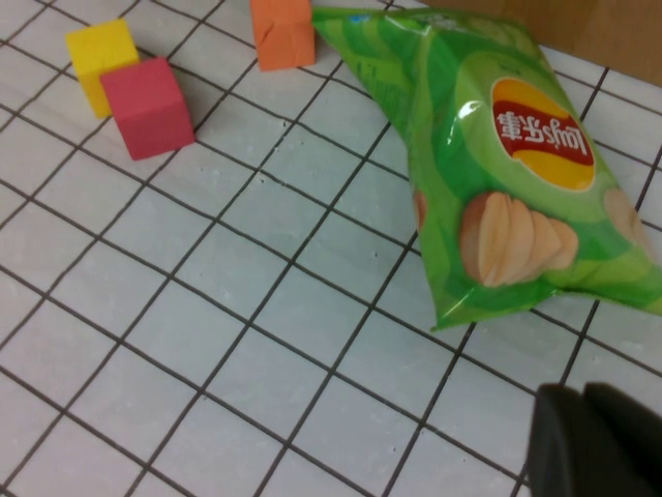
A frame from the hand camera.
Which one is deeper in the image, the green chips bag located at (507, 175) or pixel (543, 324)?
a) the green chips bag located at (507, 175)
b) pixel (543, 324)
b) pixel (543, 324)
